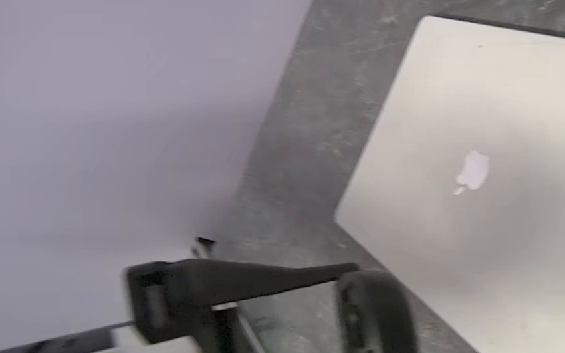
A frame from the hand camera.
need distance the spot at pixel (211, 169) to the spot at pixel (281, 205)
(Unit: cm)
roughly 18.0 cm
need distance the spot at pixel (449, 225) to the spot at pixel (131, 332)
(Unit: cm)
roughly 22.8 cm
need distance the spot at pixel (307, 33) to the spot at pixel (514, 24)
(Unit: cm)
roughly 36.3 cm
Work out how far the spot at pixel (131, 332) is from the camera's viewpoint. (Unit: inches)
roughly 8.4 in
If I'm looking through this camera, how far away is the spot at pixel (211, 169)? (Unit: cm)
roughly 74.6 cm
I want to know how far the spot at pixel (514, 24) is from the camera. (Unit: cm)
roughly 35.1 cm
